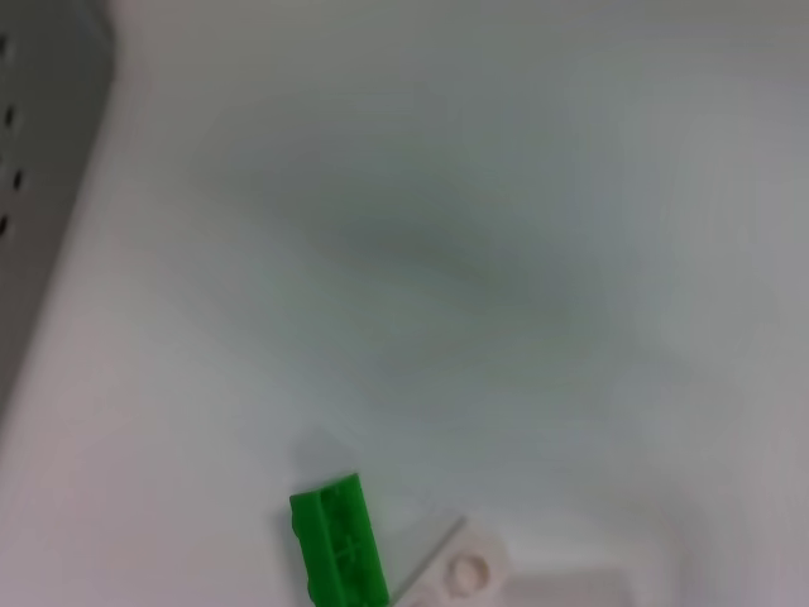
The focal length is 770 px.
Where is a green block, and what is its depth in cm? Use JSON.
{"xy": [339, 543], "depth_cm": 17.9}
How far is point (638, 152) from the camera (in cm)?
20.1
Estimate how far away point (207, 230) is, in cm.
20.0
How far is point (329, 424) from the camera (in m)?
0.195
